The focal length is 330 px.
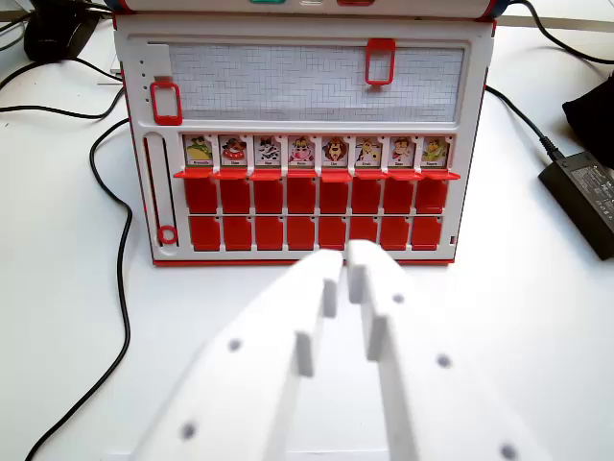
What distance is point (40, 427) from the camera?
0.265 m

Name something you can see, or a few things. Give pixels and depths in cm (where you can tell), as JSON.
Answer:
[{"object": "white table", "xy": [57, 317], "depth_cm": 31.1}, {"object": "black cable", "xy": [121, 250]}, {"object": "black power brick", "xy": [585, 187], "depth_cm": 37.2}]

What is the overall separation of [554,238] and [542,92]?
0.246 meters

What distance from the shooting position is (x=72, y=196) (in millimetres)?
376

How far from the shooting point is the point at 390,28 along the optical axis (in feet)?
0.890

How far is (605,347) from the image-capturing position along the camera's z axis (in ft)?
1.020

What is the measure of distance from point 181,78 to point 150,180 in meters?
0.095

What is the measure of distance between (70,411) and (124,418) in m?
0.044

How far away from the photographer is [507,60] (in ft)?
1.697

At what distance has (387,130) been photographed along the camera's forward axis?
299mm

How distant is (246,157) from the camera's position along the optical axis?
31.1cm

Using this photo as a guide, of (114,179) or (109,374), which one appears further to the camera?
(114,179)

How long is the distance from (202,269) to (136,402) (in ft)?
0.409

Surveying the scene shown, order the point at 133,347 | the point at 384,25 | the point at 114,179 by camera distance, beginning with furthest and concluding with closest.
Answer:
the point at 114,179 → the point at 133,347 → the point at 384,25

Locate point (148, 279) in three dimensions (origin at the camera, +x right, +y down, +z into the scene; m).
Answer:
(-0.160, 0.062, 0.334)

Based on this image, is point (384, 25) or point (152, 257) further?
point (152, 257)

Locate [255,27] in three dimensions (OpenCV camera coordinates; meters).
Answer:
(-0.042, -0.154, 0.268)

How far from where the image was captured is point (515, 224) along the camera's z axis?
0.377m
